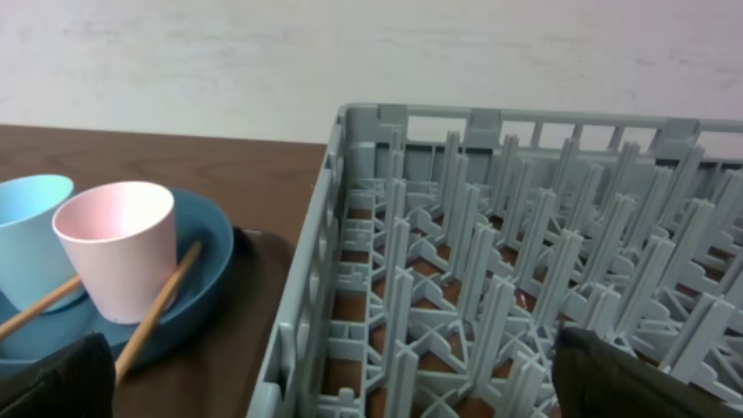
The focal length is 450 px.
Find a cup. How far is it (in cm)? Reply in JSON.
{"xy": [114, 222], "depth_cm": 32.3}
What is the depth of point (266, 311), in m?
0.34
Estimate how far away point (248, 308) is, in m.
0.34
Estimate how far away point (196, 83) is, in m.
0.61
